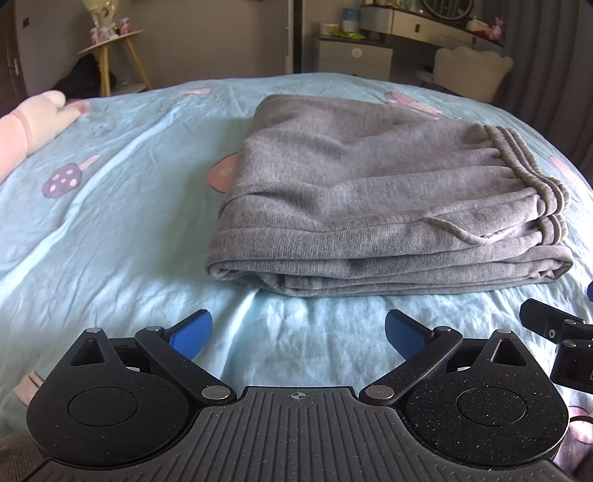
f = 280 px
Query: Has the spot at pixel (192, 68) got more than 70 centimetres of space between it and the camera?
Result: yes
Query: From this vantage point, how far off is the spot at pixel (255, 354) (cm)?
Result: 15.7 centimetres
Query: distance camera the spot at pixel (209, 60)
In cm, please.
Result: 152.3 centimetres
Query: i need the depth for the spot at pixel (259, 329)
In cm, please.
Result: 16.9 centimetres
